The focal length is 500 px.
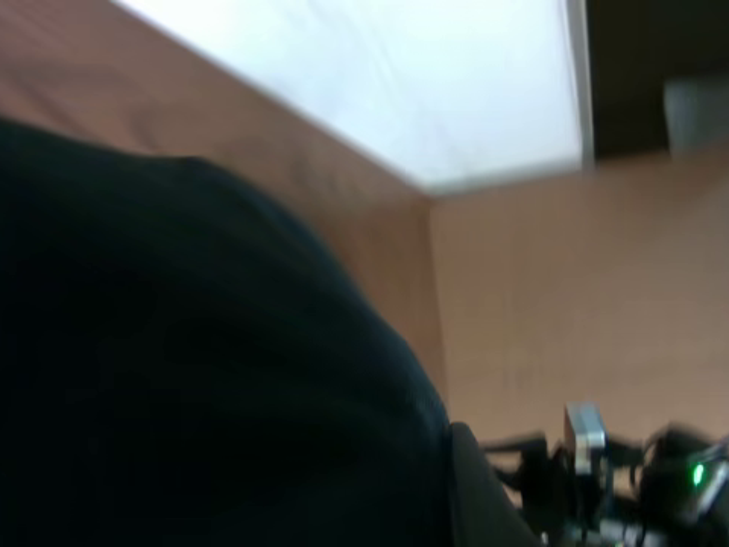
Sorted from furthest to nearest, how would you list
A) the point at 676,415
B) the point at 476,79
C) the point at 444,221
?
the point at 444,221
the point at 676,415
the point at 476,79

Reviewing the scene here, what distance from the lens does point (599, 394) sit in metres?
0.980

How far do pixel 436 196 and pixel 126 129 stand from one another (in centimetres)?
80.2

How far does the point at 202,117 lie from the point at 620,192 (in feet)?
2.688

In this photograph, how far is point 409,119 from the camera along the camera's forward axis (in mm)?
771

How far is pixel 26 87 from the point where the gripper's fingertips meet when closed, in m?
0.398

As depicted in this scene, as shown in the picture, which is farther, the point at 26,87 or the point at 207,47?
the point at 207,47

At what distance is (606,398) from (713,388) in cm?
19.7

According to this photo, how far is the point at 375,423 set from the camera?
85 mm

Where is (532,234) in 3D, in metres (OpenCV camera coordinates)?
(0.365, -0.084, 1.043)

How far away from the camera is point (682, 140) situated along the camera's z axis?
91.4cm

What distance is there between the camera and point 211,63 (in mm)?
540

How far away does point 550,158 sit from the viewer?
40.50 inches

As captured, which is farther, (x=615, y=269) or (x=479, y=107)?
(x=615, y=269)

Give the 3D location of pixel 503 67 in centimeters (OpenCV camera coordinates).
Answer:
(18.4, -27.2, 63.7)

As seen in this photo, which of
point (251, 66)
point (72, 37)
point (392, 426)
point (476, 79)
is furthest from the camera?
point (476, 79)

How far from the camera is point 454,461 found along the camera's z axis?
7.5 cm

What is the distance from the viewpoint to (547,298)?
40.51 inches

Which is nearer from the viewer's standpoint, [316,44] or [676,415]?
[316,44]

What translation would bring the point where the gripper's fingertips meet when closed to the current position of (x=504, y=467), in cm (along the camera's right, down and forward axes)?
(13.0, 15.6, 37.6)

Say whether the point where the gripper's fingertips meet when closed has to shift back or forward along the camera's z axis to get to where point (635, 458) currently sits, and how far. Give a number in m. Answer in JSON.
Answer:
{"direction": "forward", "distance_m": 0.313}

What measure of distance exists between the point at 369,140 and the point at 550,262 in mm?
475

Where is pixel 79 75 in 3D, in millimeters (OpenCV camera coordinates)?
(-220, -154, 402)

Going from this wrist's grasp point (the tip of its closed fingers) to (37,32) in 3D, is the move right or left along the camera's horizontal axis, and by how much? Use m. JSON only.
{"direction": "left", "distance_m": 0.242}

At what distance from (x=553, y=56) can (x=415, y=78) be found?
182 mm

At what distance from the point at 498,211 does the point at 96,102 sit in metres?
0.839

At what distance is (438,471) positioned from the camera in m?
0.078
